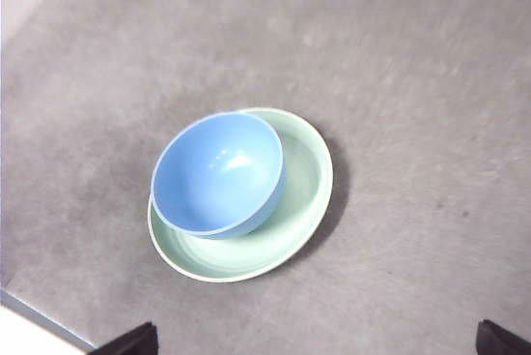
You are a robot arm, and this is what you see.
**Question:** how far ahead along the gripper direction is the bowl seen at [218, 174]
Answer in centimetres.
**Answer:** around 36.0 cm

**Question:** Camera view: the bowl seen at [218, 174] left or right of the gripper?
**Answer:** left

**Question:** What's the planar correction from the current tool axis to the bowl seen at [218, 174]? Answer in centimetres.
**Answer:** 10.7 cm to the left / 4.2 cm down

